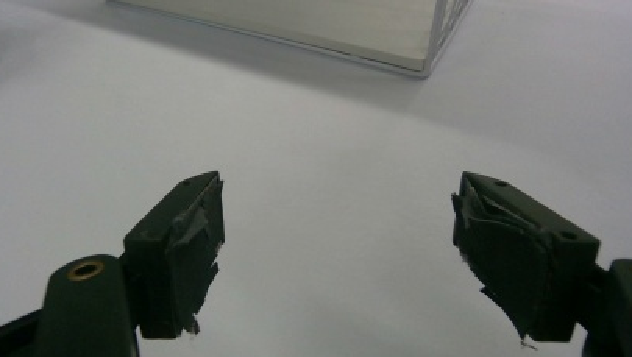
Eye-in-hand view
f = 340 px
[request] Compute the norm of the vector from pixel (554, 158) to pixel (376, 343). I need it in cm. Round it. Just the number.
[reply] 16
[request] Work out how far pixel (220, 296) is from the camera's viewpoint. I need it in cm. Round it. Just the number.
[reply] 17
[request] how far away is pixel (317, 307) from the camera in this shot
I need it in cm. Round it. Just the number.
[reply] 17
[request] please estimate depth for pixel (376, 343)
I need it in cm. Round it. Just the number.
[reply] 16
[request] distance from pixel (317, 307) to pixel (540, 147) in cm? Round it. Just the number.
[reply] 17
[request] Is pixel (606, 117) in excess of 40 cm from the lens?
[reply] No
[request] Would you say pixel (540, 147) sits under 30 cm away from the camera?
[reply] Yes
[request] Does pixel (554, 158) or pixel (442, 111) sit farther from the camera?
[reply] pixel (442, 111)
